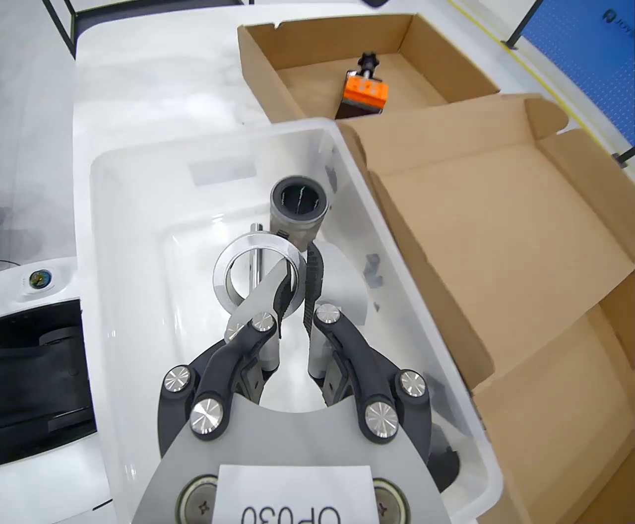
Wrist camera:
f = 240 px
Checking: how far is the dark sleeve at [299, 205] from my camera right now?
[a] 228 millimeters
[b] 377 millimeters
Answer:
[a]
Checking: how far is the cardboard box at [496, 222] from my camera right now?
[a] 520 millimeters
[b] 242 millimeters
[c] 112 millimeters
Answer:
[b]
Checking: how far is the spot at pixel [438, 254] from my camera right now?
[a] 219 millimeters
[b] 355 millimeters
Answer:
[a]
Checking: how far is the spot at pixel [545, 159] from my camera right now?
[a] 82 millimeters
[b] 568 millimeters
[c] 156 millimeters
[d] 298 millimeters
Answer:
[d]
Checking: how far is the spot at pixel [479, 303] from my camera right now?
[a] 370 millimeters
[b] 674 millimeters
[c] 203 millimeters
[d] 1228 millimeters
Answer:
[c]
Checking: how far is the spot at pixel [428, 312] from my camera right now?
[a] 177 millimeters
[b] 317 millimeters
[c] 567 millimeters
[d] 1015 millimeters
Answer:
[a]
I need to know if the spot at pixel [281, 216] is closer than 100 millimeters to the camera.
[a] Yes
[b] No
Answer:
[b]
